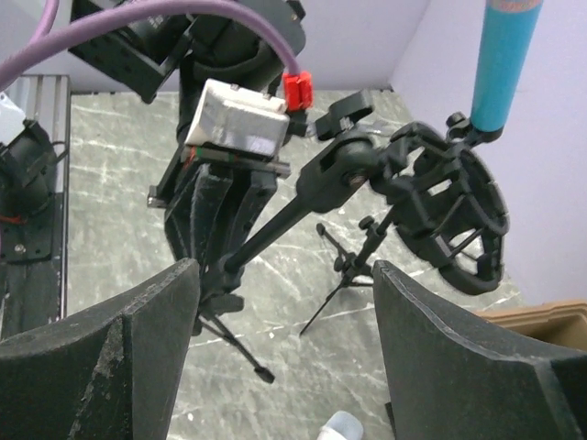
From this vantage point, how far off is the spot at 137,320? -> 9.4 cm
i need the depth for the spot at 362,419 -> 51.5 cm
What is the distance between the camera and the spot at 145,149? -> 69.4 cm
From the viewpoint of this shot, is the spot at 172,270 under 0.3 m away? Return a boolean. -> true
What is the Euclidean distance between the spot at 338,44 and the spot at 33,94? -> 60.4 cm
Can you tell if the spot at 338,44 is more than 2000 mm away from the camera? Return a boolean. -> false
